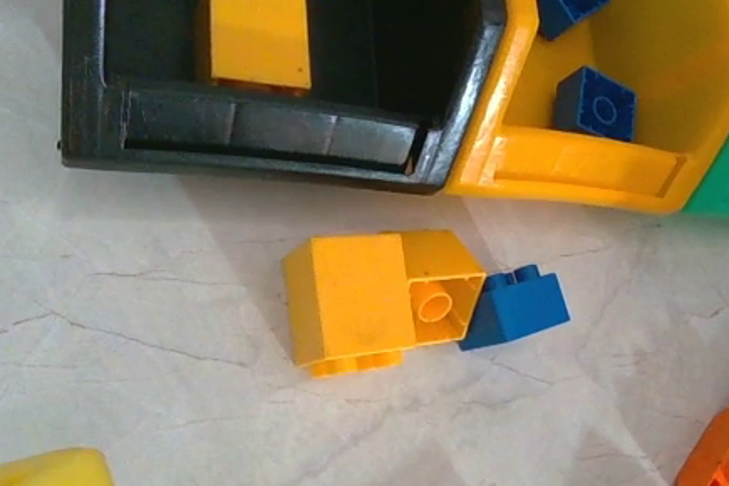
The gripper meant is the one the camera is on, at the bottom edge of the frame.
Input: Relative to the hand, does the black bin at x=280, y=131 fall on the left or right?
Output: Left
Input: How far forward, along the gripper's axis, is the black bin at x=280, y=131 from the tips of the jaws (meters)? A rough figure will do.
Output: Approx. 0.13 m
